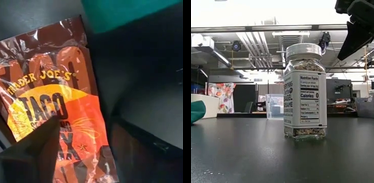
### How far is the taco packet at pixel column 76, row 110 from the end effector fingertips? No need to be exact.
~0.01 meters

